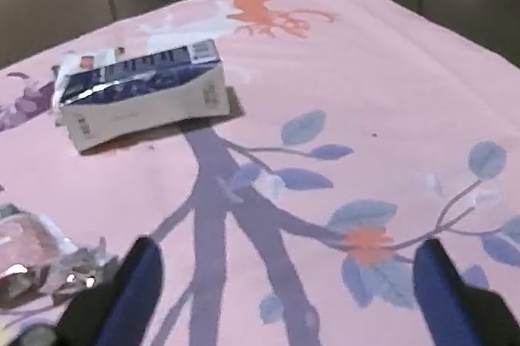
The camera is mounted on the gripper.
Input: The pink floral tablecloth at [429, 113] is how far from the camera?
Output: 13.3 inches from the camera.
Input: Between the crumpled pink wrapper and the blue-and-white carton, which is nearer the lens?
Output: The crumpled pink wrapper is closest.
Input: Grasp planning: width of the blue-and-white carton?
Output: That'd be about 2.1 inches.
Input: Report the point-to-point distance between the pink floral tablecloth and the blue-and-white carton at [141, 95].
Output: Best guess: 8.3 inches.
